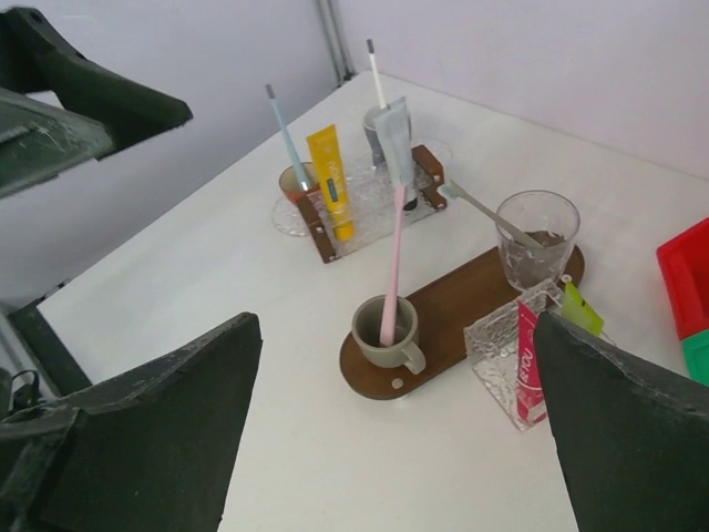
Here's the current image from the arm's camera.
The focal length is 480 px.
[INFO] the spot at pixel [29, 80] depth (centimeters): 31.8
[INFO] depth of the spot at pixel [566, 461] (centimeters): 11.6
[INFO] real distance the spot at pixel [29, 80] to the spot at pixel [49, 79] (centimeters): 1.4
